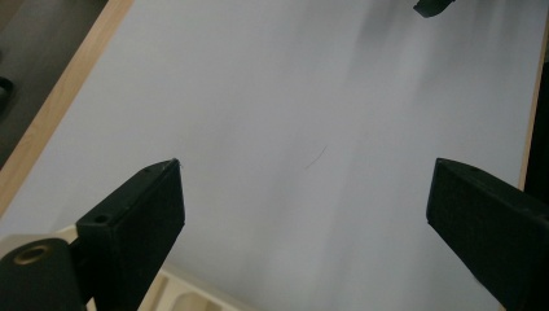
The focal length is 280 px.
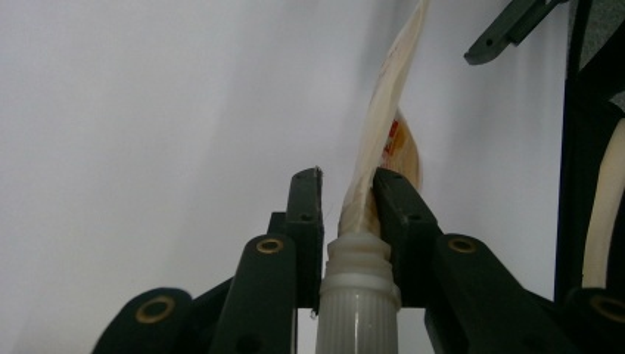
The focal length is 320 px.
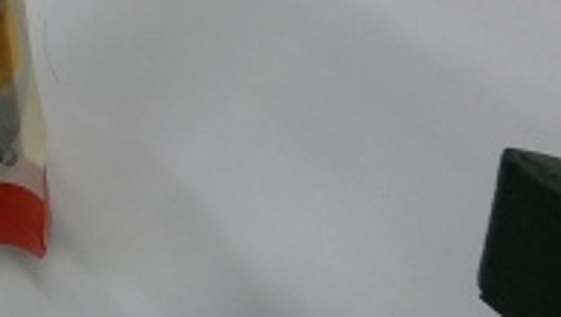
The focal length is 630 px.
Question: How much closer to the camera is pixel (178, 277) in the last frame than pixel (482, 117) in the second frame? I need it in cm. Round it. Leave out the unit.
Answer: 7

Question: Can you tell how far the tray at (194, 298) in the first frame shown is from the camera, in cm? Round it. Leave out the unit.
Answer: 23

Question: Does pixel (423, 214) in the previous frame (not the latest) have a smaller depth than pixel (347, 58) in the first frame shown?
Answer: Yes

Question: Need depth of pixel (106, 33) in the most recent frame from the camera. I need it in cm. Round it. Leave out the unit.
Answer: 21

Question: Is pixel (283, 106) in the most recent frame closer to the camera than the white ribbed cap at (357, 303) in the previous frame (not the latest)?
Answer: No

